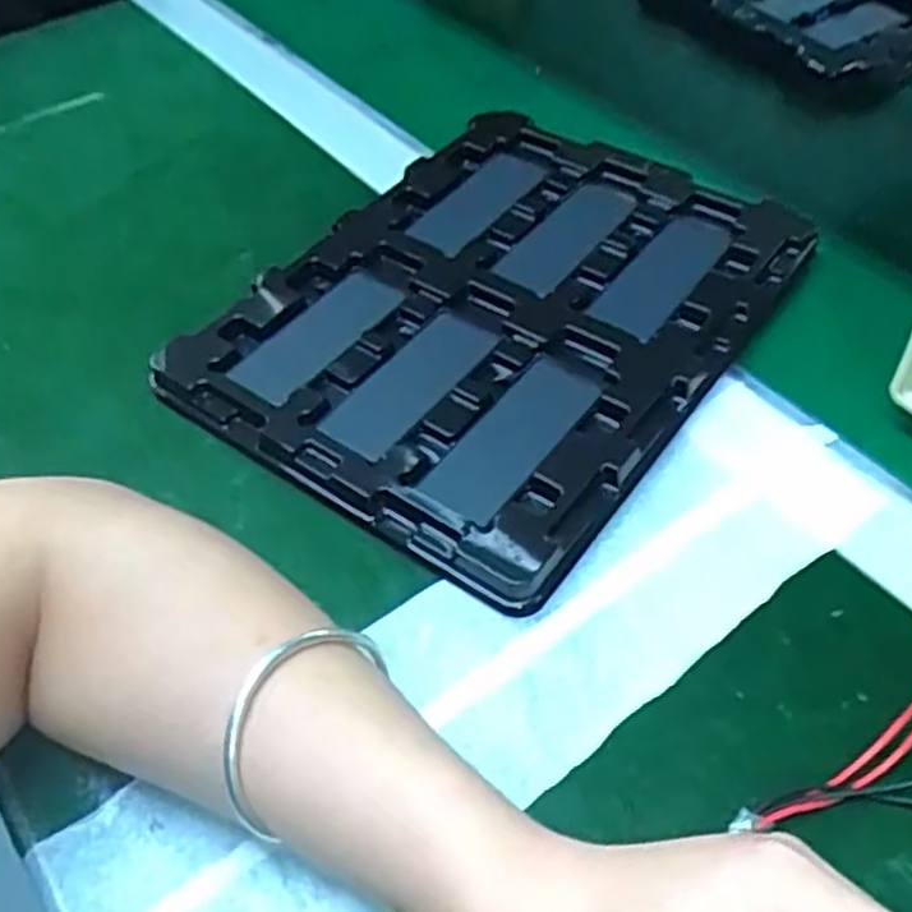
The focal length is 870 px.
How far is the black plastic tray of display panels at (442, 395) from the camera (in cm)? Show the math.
Edge pixels: (650, 159), (358, 525)
Physical size ≈ 23.8 cm
Apparent size = √((650 − 358)² + (525 − 159)²) = 468 px
Distance from the camera = focal length × physical size / apparent size = 870 × 23.8 / 468 = 44.2 cm
